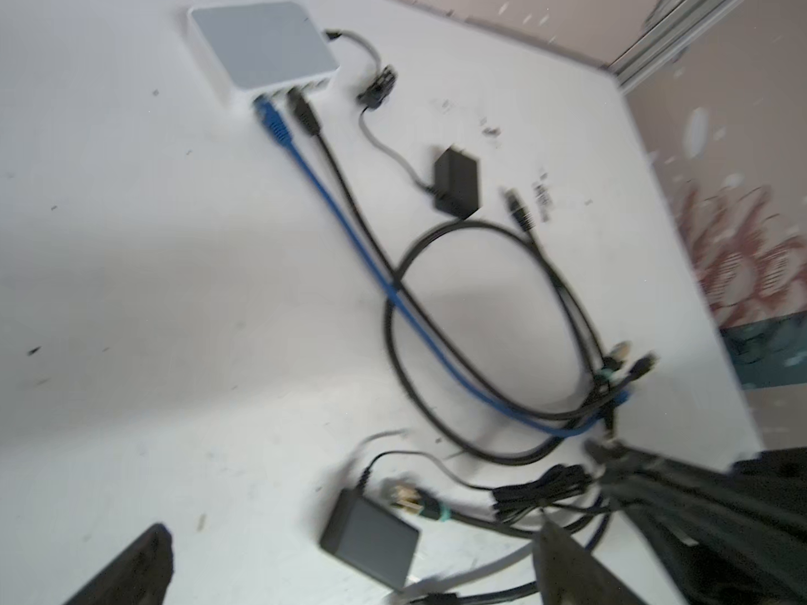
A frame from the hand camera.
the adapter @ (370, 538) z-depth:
8.4 inches
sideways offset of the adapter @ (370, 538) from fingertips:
0.5 inches to the right
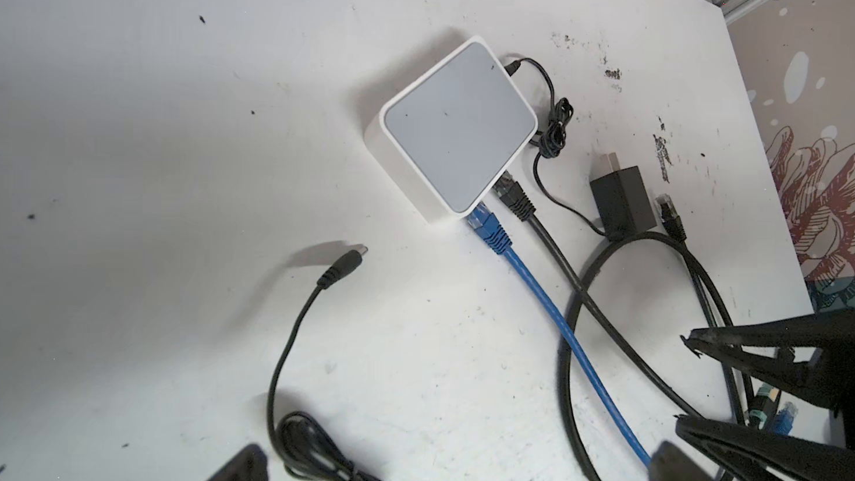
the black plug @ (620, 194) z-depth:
11.7 inches
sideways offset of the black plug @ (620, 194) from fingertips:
5.0 inches to the right
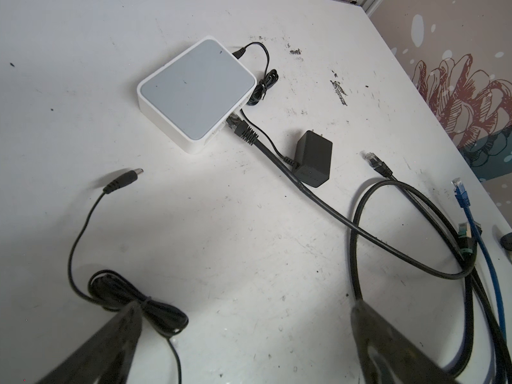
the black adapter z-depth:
9.3 inches
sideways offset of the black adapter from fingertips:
3.1 inches to the right
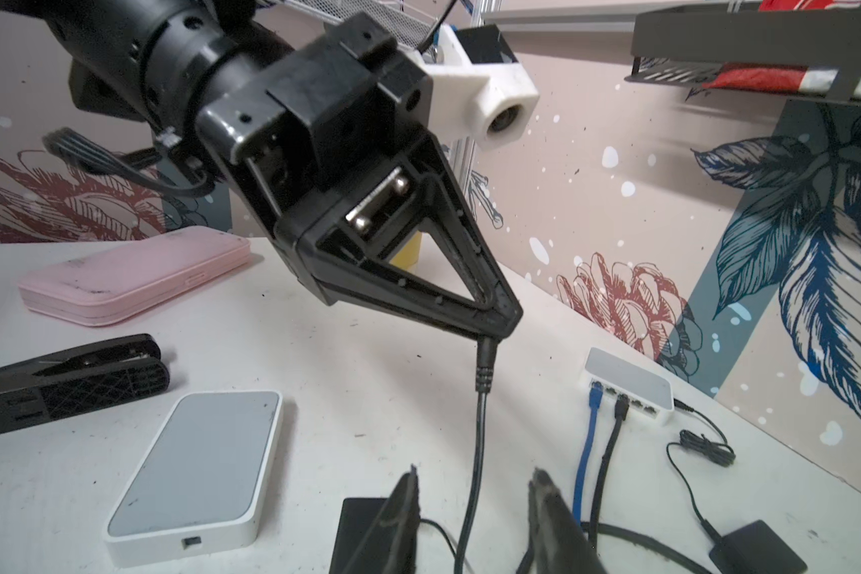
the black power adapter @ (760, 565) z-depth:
9.3 inches
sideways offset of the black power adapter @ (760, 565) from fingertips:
7.9 inches to the right
